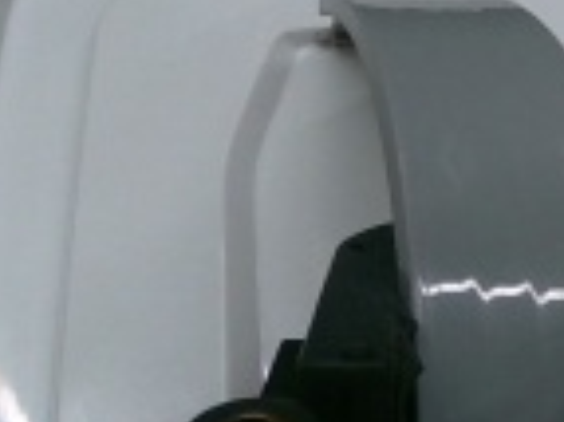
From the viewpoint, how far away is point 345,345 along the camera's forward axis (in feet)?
0.265

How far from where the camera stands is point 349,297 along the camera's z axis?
91 millimetres

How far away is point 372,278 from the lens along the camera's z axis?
3.75 inches

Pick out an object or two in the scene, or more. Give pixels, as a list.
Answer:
- arched grey handle (498, 179)
- glossy lid (84, 179)

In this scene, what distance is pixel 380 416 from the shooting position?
0.252 ft

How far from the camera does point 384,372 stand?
0.251ft

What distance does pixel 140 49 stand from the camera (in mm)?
256
